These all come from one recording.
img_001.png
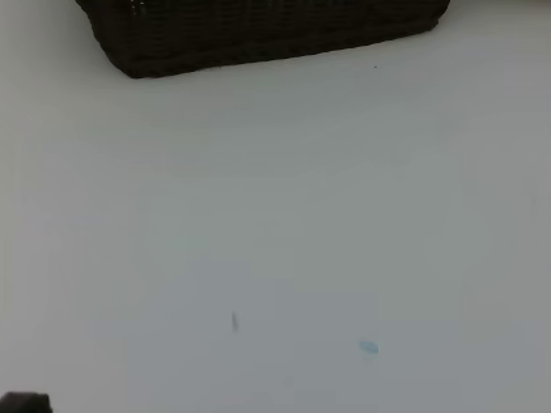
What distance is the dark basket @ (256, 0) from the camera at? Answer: 50.0cm
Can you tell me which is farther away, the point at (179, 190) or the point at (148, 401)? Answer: the point at (179, 190)
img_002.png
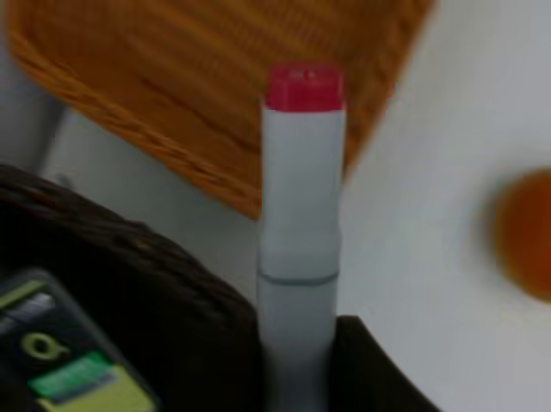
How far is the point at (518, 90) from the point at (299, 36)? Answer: 12.2cm
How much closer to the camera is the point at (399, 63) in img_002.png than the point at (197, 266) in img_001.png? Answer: 21.4cm
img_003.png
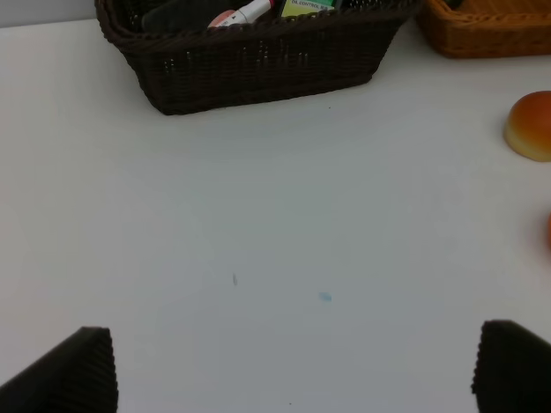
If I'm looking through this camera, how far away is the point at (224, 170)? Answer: 49.6cm
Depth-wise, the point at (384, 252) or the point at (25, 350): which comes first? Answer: the point at (25, 350)
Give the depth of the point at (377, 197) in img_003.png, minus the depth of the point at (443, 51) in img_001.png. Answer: -8.4cm
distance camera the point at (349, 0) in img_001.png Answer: 52.2cm
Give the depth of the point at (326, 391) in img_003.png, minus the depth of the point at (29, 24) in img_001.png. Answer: -19.0cm
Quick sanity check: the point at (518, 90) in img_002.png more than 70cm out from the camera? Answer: nope
